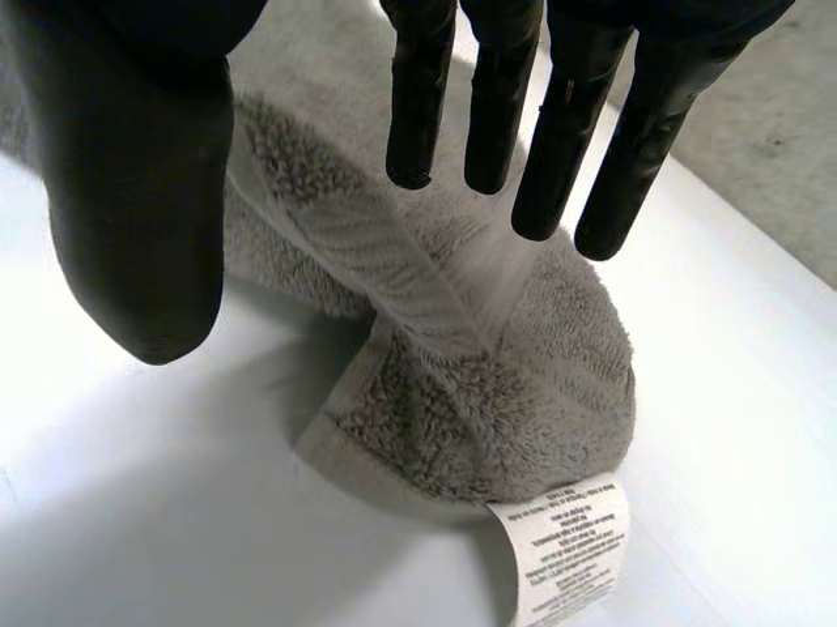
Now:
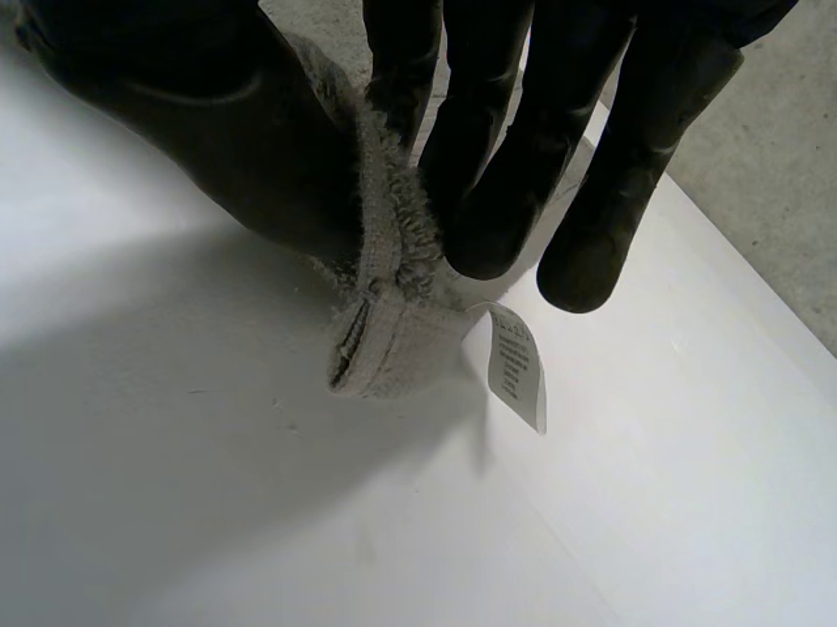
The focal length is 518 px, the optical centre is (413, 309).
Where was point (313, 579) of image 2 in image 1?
out of view
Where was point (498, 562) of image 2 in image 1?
out of view
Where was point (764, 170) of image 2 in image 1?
out of view
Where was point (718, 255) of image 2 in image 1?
[835, 316]
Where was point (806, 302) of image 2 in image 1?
out of view
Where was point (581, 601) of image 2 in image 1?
out of view
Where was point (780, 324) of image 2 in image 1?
out of view
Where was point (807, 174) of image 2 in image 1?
out of view
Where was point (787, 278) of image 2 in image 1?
out of view
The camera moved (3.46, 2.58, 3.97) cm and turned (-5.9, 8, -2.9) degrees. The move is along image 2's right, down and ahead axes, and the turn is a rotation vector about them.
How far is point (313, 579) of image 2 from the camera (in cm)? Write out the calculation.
Match in image 1: out of view, so can't triangulate
Depth ≈ 11.2 cm
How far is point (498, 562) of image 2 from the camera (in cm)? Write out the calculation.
Match in image 1: out of view, so can't triangulate
Depth ≈ 14.2 cm
